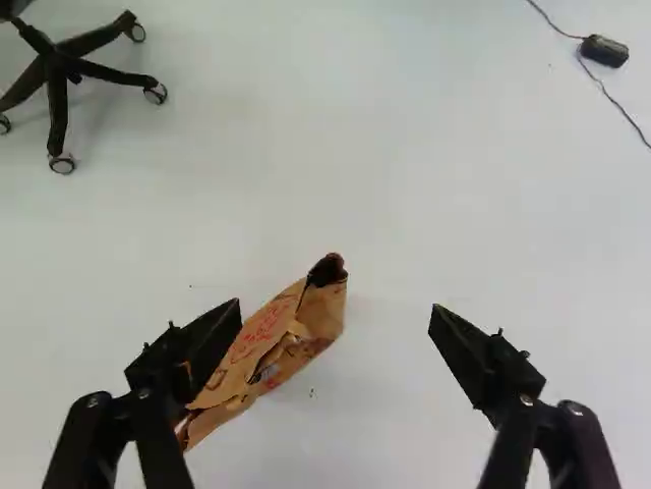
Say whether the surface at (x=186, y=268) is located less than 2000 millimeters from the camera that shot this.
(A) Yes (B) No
A
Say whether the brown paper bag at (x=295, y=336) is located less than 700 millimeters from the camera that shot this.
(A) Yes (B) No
A
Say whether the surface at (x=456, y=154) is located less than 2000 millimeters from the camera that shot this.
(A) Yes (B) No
A
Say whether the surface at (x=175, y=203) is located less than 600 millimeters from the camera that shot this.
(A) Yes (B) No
B
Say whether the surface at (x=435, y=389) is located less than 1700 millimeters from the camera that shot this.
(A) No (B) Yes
B
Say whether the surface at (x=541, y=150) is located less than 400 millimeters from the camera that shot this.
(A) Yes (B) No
B
